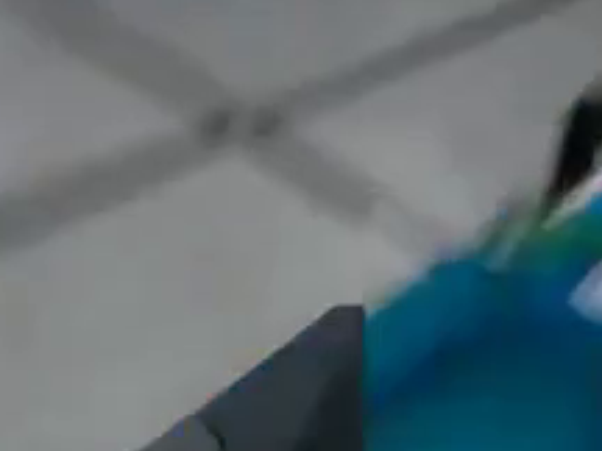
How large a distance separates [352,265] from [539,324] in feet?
4.312

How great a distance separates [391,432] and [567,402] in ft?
0.269

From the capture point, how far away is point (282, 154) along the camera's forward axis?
79.93 inches

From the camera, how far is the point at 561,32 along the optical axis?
2529 mm

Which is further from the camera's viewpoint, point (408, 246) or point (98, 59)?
point (98, 59)

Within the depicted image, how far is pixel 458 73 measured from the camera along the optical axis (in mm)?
2328

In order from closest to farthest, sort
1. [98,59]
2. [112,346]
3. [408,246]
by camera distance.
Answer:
[112,346] → [408,246] → [98,59]

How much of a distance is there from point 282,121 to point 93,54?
580 millimetres

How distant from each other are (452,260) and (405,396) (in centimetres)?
6.4

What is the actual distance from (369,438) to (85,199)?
5.231 feet

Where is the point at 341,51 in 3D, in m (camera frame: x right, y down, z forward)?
(0.115, -0.470, 2.429)

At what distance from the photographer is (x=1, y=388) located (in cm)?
149.2

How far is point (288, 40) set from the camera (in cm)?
248.7

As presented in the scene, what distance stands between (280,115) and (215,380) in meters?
0.837

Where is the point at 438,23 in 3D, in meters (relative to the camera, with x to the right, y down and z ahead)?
(0.402, -0.583, 2.562)

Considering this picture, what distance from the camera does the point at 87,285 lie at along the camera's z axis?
168.9cm

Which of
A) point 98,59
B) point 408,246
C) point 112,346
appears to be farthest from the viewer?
point 98,59

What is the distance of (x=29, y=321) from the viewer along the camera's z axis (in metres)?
1.616

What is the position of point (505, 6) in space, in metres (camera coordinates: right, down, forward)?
(0.624, -0.664, 2.666)

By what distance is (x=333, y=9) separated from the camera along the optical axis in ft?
8.651

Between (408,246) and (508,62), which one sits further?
(508,62)

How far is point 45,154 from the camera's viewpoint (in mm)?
2023
